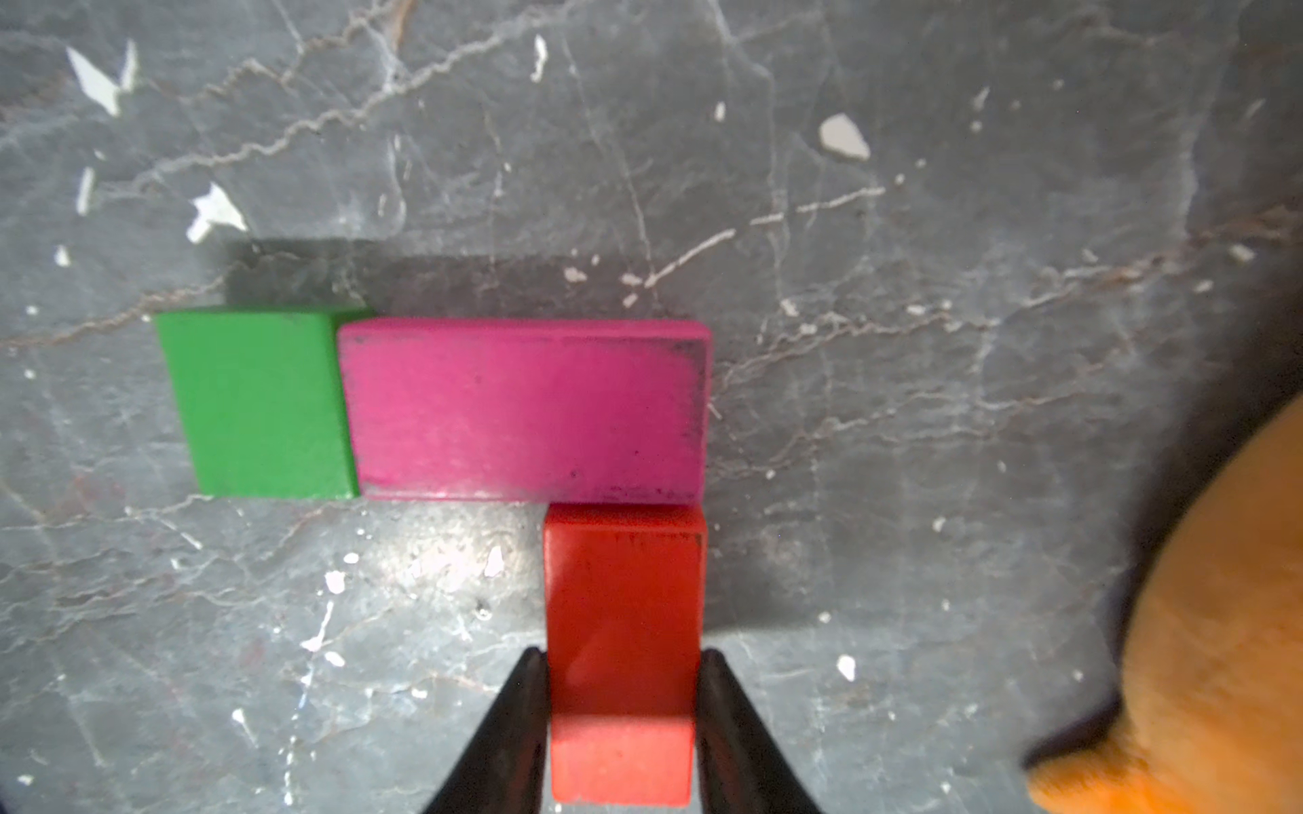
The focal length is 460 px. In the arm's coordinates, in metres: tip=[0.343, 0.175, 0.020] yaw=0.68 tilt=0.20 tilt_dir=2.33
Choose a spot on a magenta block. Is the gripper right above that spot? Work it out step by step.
Magenta block: at (526, 408)
Spot straight below the gripper: (634, 668)
Offset right in the picture ≈ -0.018 m
Offset up in the picture ≈ 0.054 m
Picture right, in the arm's axes = (cos(yaw), sin(yaw)) = (cos(0.68), sin(0.68)) = (0.778, 0.629)
Picture up, in the arm's axes = (-sin(yaw), cos(yaw)) = (-0.629, 0.778)
Move = offset right × picture right + offset up × picture up = -0.018 × (0.778, 0.629) + 0.054 × (-0.629, 0.778) = (-0.048, 0.031) m
New position = tip + move = (0.343, 0.175) + (-0.048, 0.031) = (0.295, 0.206) m
Length of the move = √((-0.048)² + 0.031²) = 0.057 m
Lined up (within 0.02 m)? 0.057 ≥ 0.02, so no
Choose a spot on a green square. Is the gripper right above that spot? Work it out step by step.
Green square: at (257, 401)
Spot straight below the gripper: (634, 668)
Offset right in the picture ≈ -0.063 m
Offset up in the picture ≈ 0.055 m
Picture right, in the arm's axes = (cos(yaw), sin(yaw)) = (cos(0.68), sin(0.68)) = (0.778, 0.629)
Picture up, in the arm's axes = (-sin(yaw), cos(yaw)) = (-0.629, 0.778)
Move = offset right × picture right + offset up × picture up = -0.063 × (0.778, 0.629) + 0.055 × (-0.629, 0.778) = (-0.084, 0.003) m
New position = tip + move = (0.343, 0.175) + (-0.084, 0.003) = (0.259, 0.178) m
Length of the move = √((-0.084)² + 0.003²) = 0.084 m
Lined up (within 0.02 m)? 0.084 ≥ 0.02, so no
